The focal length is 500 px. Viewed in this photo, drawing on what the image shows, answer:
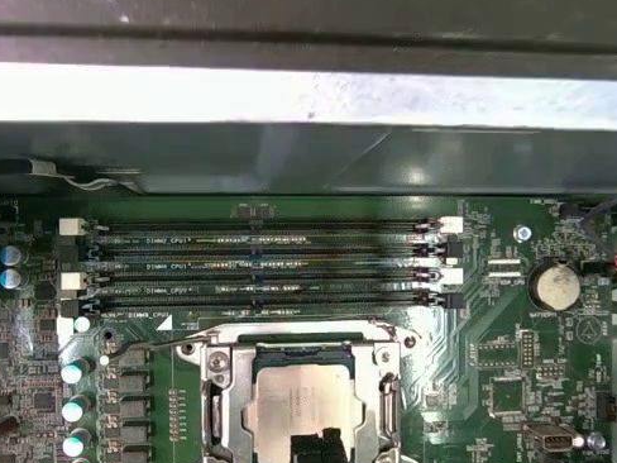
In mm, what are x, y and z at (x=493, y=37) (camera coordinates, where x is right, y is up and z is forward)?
(23, 24, 65)

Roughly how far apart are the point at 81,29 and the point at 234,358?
15.8 centimetres

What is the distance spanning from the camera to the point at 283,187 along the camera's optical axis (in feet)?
0.645

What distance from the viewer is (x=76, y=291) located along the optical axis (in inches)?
7.28

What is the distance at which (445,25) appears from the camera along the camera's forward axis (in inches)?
2.54

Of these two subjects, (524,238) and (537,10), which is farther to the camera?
(524,238)

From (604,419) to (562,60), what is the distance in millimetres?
214

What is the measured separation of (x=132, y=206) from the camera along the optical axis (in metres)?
0.202

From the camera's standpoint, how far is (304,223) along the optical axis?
0.693 feet

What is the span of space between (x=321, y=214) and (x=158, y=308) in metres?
0.078

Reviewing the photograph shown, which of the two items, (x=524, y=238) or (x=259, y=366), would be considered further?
(x=524, y=238)

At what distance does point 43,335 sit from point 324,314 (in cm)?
11.5

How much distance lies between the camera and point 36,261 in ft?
0.645

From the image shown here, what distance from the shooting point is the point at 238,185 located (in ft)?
0.623

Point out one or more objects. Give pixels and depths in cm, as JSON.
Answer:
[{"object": "cpu cover", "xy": [220, 395], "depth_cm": 19.8}, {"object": "thin locking lever", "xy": [187, 339], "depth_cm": 20.2}]

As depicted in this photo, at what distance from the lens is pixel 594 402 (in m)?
0.228

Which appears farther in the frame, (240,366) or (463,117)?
(240,366)

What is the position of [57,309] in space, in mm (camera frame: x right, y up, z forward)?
(-102, -31, 197)
